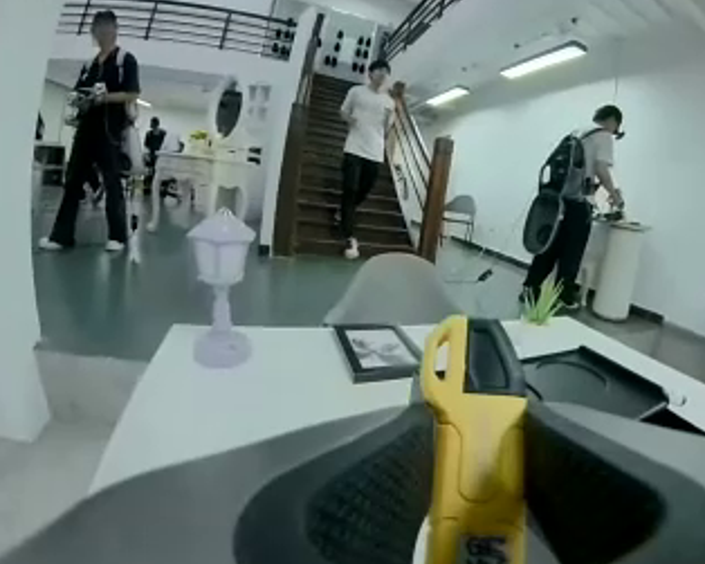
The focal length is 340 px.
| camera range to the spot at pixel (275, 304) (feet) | 7.1 |
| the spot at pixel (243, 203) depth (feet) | 10.4 |
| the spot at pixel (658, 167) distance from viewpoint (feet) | 6.1 |
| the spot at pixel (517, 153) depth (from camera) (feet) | 12.0 |
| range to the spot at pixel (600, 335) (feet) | 2.0 |
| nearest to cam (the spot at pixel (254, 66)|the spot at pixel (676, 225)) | spot at pixel (676, 225) |
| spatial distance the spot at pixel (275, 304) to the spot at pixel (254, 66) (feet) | 17.7 |
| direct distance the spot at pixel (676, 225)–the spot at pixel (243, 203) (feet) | 12.2 |
